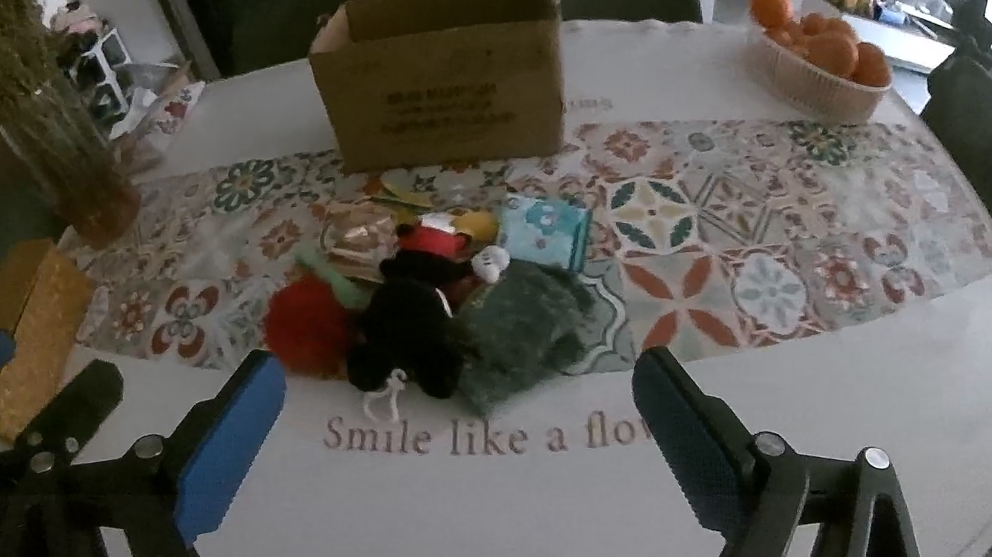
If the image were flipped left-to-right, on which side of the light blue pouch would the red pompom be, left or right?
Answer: right
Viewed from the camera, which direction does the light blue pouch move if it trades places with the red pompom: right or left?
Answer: left
